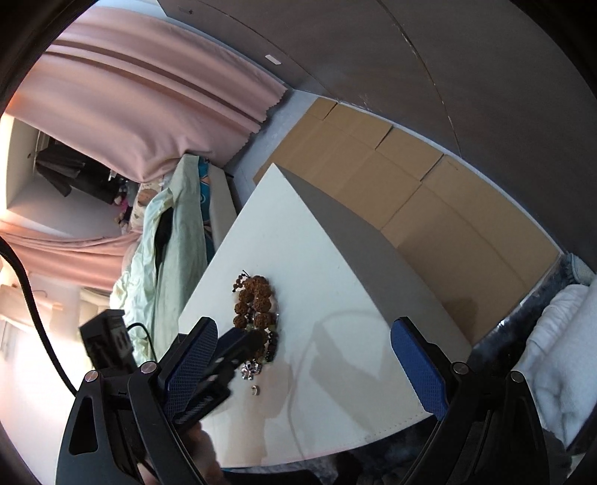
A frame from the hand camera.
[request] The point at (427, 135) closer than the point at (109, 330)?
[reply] no
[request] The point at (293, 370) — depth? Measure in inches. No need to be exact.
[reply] About 8 in from the camera.
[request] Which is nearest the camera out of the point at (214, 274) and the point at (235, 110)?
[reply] The point at (214, 274) is the nearer one.
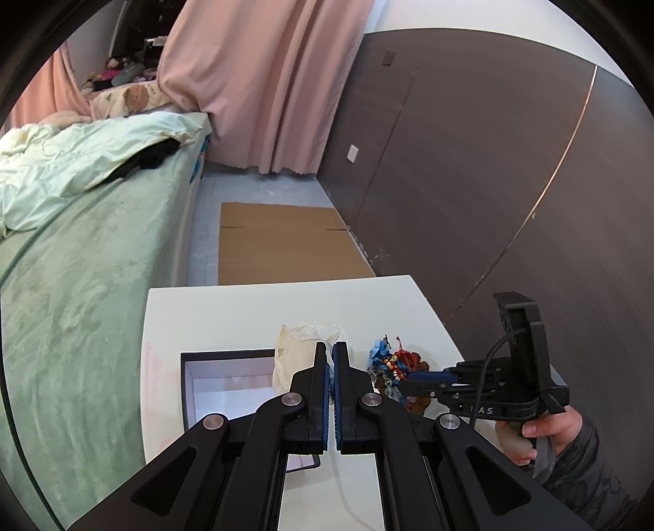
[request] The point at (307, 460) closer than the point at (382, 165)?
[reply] yes
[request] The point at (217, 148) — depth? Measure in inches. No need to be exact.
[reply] About 51 in from the camera.
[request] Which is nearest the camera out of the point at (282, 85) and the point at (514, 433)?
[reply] The point at (514, 433) is the nearer one.
